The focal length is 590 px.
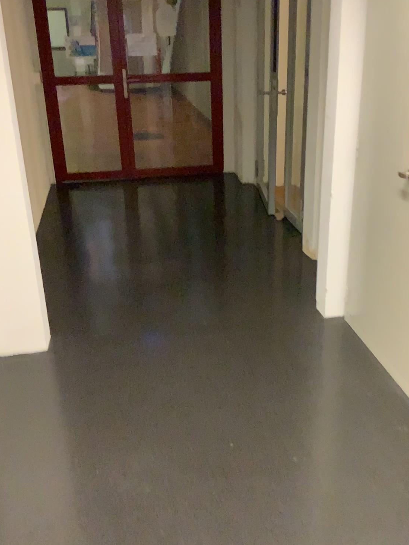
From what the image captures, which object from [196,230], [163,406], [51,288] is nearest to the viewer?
[163,406]

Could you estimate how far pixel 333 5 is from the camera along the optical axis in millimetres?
2711

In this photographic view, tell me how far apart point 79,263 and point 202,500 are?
8.06 feet

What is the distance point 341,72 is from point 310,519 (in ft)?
6.53

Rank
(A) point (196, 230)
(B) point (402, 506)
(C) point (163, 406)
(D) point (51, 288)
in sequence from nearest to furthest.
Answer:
(B) point (402, 506) → (C) point (163, 406) → (D) point (51, 288) → (A) point (196, 230)

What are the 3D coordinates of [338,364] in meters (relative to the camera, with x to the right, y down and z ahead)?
(0.65, 0.45, 2.87)

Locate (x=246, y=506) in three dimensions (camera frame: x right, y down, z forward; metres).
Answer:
(0.15, 0.81, 2.05)

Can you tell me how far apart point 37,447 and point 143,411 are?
45cm

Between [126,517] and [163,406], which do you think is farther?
[163,406]

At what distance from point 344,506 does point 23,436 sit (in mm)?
1299

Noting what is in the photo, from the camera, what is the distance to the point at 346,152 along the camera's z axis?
2.88m

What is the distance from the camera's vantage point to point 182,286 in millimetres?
3812

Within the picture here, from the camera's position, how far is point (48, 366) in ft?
9.65

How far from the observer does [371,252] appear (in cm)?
282

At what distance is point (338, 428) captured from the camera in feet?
7.92

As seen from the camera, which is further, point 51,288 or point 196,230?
point 196,230

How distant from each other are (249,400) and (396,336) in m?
0.72

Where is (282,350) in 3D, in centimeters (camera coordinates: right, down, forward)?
(40, 40, 302)

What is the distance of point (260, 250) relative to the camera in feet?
14.3

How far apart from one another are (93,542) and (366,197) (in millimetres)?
1896

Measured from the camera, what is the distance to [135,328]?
3.31m

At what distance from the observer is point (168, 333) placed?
323 cm
